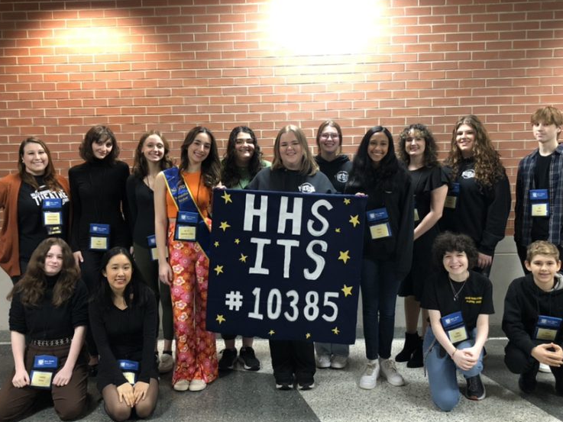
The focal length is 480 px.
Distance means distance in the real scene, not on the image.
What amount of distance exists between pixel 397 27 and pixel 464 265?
221cm

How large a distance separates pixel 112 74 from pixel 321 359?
2954 mm

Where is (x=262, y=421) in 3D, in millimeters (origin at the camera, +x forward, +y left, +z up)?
(2719, 108, -1191)

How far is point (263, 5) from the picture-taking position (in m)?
4.06

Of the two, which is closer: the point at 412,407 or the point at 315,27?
the point at 412,407

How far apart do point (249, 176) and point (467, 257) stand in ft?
5.07

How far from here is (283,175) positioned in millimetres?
2951

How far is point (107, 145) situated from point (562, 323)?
3211mm

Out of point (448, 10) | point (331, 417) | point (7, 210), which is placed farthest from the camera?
point (448, 10)

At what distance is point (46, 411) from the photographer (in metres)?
2.87

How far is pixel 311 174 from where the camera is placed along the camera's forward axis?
2944 millimetres

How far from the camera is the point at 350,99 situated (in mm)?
4099

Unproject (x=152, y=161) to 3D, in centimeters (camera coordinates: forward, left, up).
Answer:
(332, 90, 35)

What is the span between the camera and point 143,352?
2.87 m

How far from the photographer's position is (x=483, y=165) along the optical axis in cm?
331

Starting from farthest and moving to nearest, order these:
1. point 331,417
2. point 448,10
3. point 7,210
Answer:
point 448,10
point 7,210
point 331,417

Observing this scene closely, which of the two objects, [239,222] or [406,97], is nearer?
[239,222]

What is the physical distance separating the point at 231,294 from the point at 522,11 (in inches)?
134

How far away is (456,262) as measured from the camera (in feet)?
9.59

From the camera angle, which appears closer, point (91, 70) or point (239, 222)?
point (239, 222)

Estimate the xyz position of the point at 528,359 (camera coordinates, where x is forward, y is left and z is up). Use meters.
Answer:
(2.96, -1.52, -0.92)

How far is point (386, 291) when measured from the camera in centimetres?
311

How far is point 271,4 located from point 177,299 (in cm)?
261
